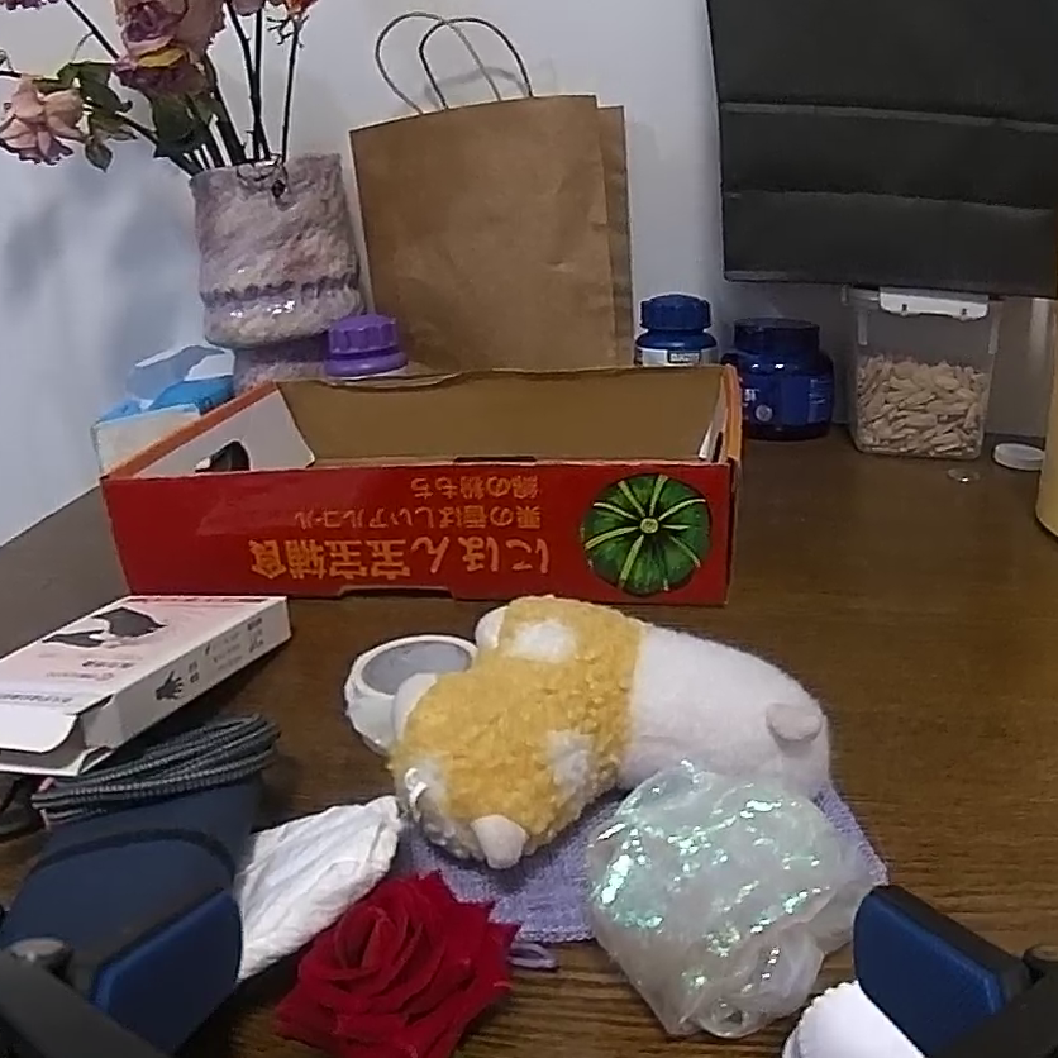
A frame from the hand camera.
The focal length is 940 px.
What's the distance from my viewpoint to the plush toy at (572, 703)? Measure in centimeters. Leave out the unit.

27

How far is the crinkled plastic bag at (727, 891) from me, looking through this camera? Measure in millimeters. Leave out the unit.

203

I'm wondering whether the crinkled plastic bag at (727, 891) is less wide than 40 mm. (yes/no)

no

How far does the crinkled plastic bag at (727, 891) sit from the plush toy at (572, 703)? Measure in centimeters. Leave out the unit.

9

